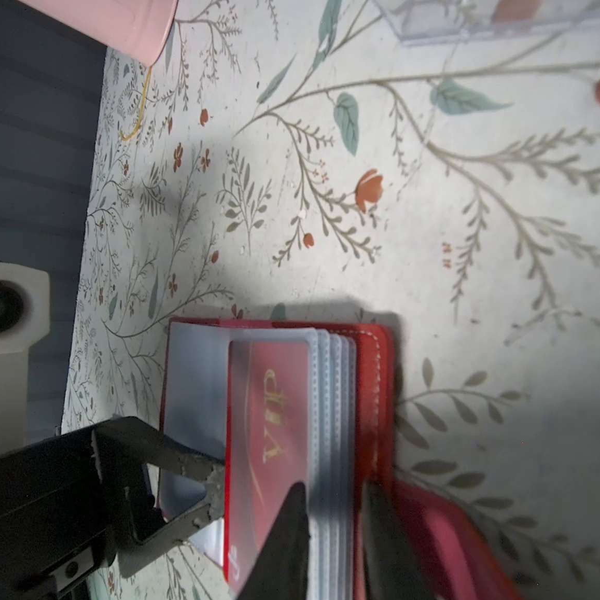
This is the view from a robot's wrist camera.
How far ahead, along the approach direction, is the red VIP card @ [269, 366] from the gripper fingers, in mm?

24

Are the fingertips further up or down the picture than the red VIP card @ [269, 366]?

down

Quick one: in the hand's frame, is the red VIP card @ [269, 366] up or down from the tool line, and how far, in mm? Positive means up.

26

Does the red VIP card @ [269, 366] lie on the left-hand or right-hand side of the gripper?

left

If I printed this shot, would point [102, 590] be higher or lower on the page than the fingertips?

lower

